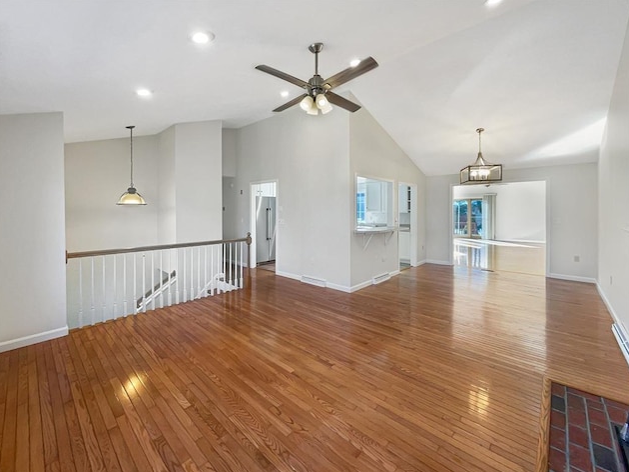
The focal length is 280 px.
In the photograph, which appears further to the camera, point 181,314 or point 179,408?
point 181,314

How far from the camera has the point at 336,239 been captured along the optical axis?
5.08m

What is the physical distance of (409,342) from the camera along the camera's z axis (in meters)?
3.05

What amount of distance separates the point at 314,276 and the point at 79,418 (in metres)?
3.99

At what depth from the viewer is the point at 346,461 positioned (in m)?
1.58

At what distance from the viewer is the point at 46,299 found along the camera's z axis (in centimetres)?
311

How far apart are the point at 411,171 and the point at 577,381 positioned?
5519mm

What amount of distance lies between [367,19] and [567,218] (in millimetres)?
6098

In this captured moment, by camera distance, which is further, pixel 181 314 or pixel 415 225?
pixel 415 225

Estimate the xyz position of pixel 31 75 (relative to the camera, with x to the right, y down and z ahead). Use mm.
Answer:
(-2317, -1313, 2320)

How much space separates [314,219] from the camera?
5.47 m

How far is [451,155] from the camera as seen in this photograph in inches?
254

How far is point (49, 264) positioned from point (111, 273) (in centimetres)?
310

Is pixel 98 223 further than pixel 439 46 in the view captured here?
Yes

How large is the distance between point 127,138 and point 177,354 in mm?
5260

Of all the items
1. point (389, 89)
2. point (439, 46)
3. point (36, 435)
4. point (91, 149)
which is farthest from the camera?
point (91, 149)

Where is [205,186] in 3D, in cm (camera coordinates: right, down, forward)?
(-221, -100, 573)

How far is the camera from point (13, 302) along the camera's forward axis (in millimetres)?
2906

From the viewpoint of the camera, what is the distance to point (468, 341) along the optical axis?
10.1ft

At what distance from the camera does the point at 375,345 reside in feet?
9.80

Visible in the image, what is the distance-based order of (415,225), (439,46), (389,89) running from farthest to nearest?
(415,225), (389,89), (439,46)

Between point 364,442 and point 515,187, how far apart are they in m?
14.7

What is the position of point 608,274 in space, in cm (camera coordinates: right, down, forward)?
(436, 57, 420)
